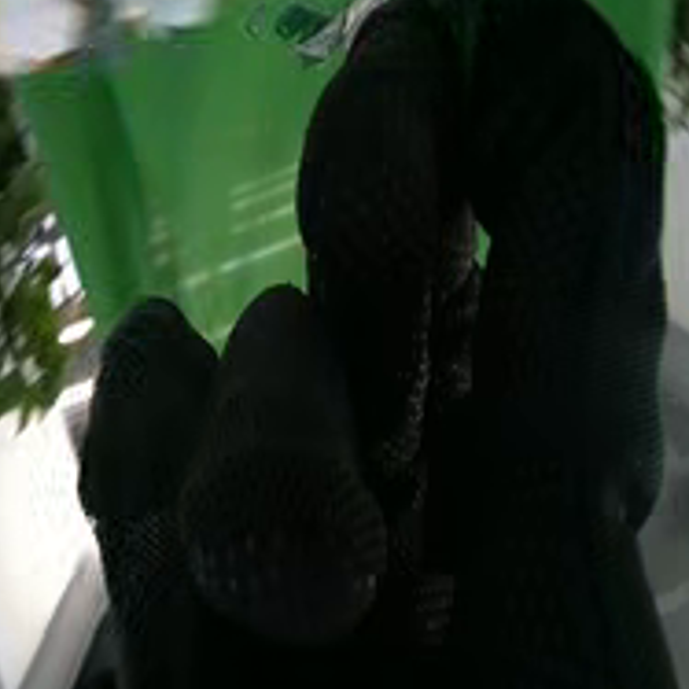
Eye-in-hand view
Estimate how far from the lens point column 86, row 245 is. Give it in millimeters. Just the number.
1275

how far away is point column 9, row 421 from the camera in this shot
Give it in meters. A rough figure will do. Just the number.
2.55

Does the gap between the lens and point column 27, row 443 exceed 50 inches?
yes

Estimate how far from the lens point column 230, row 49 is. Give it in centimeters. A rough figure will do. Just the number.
123

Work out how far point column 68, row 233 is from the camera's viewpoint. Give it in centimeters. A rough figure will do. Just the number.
125

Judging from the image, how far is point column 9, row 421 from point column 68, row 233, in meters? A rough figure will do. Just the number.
1.88

